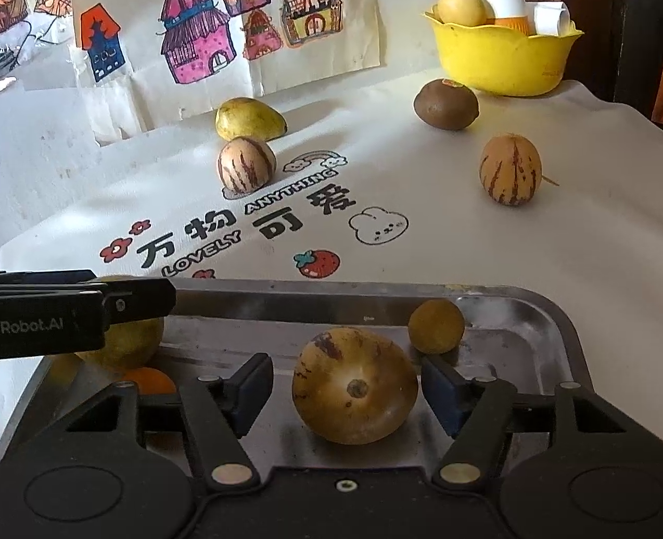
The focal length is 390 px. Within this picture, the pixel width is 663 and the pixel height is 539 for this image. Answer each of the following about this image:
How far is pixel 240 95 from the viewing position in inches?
15.78

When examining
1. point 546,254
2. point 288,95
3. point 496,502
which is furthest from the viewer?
point 288,95

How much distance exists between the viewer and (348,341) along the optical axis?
14.9 cm

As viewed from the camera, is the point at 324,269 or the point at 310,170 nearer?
the point at 324,269

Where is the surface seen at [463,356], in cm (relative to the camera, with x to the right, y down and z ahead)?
(6.7, 4.4, 18.6)

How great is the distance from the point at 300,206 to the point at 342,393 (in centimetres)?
18.8

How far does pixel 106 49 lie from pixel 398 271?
359 millimetres

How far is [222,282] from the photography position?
0.752 feet

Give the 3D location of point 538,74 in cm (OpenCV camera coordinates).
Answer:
(24.2, -23.1, 37.1)

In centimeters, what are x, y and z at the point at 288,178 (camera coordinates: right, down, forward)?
(-3.8, -8.0, 33.4)

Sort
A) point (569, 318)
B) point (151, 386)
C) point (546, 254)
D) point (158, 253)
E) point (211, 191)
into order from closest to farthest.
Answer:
1. point (151, 386)
2. point (569, 318)
3. point (546, 254)
4. point (158, 253)
5. point (211, 191)

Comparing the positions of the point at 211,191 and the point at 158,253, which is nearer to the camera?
the point at 158,253

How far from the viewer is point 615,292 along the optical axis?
19.5 centimetres

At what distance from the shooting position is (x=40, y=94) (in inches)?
11.32

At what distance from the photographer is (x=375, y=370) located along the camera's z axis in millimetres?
144

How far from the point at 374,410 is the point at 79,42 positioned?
0.411 meters

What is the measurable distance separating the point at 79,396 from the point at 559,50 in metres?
0.552

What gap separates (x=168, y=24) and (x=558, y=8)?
46.6 centimetres

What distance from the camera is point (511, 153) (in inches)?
9.54

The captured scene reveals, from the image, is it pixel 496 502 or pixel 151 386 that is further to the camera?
pixel 151 386

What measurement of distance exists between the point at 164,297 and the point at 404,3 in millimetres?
497

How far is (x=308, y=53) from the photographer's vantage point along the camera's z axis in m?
0.416

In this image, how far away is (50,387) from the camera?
0.184m
